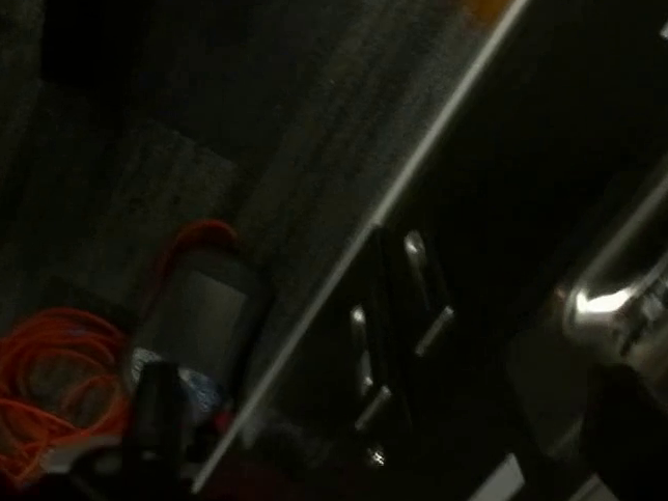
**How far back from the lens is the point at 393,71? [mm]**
1054 mm

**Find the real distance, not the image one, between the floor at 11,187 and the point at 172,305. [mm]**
299 mm

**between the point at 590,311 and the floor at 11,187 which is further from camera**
the floor at 11,187

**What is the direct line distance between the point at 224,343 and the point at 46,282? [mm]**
306 mm

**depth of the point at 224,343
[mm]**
1124 mm

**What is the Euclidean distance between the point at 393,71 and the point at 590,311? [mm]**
862 mm

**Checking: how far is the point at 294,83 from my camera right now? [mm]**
1055 mm

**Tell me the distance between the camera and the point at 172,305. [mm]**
1109 mm

